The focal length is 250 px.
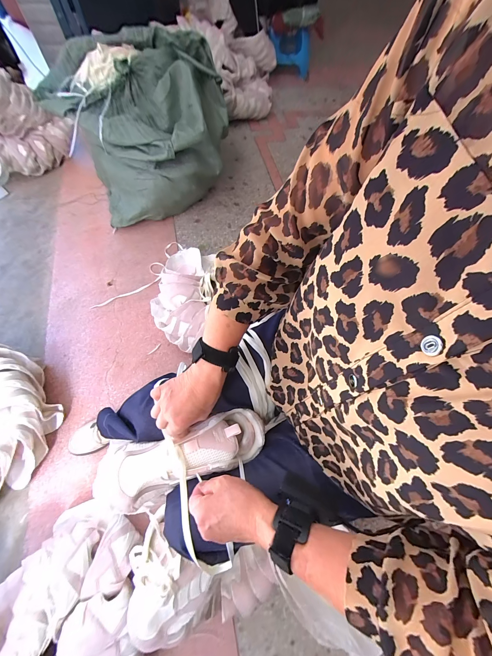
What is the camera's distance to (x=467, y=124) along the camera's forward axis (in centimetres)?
12.5

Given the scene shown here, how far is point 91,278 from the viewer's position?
1030 millimetres

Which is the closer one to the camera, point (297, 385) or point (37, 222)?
point (297, 385)

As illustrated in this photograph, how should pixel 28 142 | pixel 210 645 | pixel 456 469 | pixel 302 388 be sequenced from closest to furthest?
pixel 456 469 < pixel 302 388 < pixel 210 645 < pixel 28 142

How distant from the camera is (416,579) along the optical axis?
0.196 m

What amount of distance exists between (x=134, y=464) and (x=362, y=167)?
44.1 cm

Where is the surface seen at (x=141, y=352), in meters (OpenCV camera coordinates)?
(-0.372, 0.088, 0.897)

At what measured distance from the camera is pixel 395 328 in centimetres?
17.1

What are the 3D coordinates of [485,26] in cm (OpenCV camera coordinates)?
(11.0, -13.8, 11.5)

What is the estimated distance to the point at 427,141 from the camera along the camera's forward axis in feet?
0.460

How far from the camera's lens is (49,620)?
52.8 centimetres

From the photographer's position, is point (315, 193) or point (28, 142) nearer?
point (315, 193)

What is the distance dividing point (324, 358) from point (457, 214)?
0.152 meters

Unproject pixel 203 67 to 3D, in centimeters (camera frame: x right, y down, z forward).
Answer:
(-17.3, -106.9, 103.0)

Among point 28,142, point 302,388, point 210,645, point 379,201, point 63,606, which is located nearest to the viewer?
point 379,201

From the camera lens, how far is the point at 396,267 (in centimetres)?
16.3

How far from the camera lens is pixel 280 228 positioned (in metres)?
0.258

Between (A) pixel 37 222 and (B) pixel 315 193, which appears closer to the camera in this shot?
(B) pixel 315 193

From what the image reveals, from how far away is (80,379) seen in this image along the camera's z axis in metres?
0.842

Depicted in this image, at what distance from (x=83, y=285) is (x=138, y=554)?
0.920 metres

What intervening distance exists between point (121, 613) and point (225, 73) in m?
2.214

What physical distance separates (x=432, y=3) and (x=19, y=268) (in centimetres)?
140.9

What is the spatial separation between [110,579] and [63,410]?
0.457 metres
